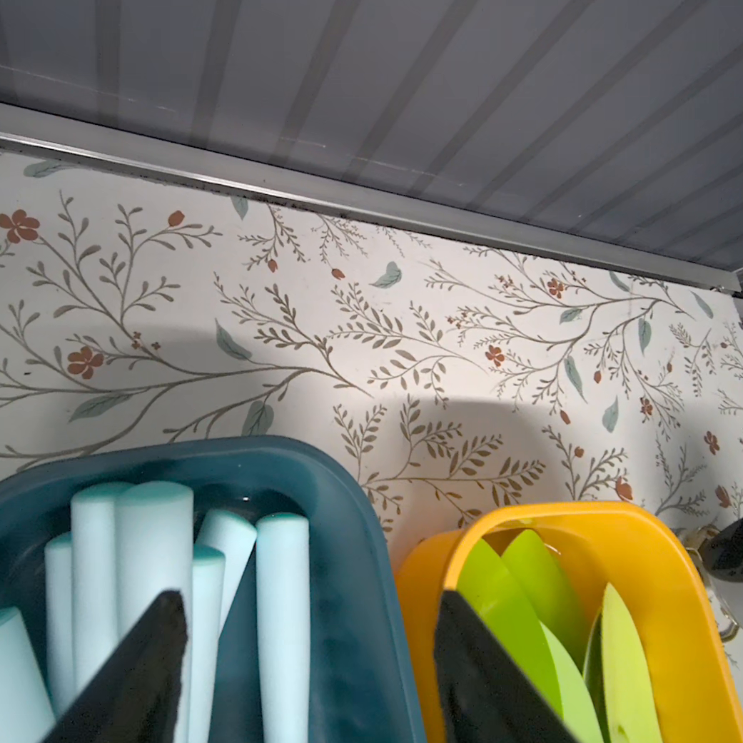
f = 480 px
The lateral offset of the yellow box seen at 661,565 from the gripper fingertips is 18.9 centimetres right.
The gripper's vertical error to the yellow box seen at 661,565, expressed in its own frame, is 12.7 centimetres down.
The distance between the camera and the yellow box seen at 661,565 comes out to 25.5 centimetres.
